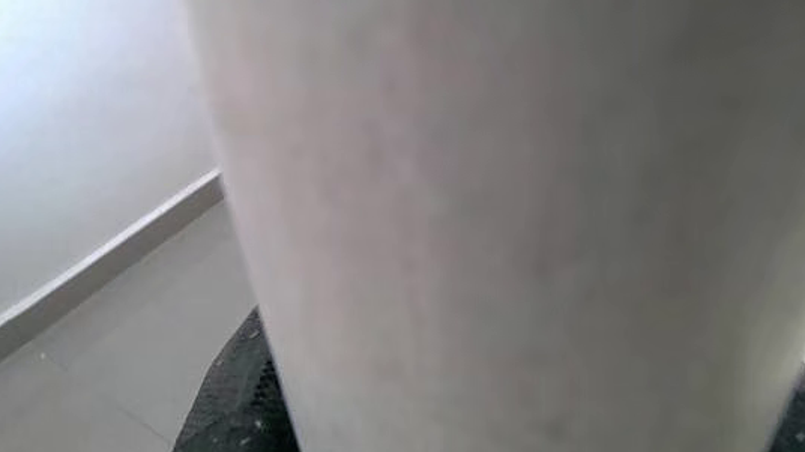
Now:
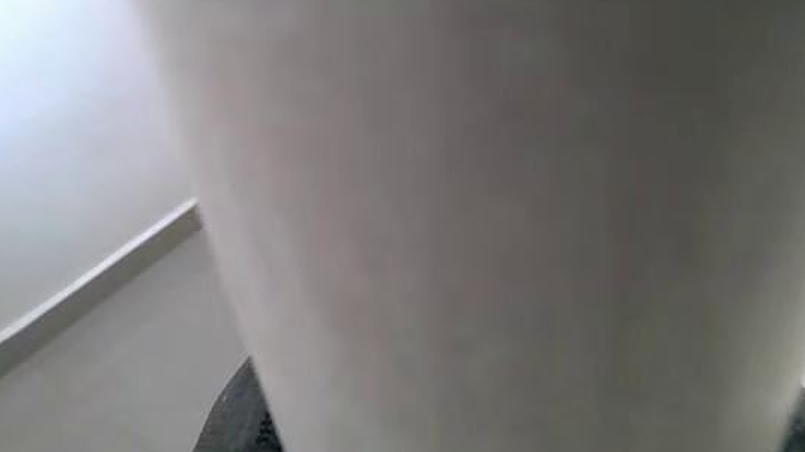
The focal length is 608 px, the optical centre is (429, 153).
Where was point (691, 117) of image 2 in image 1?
out of view
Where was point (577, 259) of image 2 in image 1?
out of view
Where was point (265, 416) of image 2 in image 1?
on the gripper
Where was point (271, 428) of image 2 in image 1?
on the gripper
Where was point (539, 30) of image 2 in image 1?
out of view
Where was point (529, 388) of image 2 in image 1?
out of view
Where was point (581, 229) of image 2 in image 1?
out of view
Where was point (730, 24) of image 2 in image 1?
out of view
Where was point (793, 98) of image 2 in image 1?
out of view
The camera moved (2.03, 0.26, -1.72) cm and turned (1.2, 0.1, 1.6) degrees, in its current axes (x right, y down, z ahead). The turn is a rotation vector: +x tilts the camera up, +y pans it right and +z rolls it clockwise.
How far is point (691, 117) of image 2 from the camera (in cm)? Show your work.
In image 1: out of view, so can't triangulate
Depth by eye ≈ 5.1 cm
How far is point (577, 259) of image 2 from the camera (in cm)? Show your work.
In image 1: out of view, so can't triangulate
Depth by eye ≈ 5.2 cm
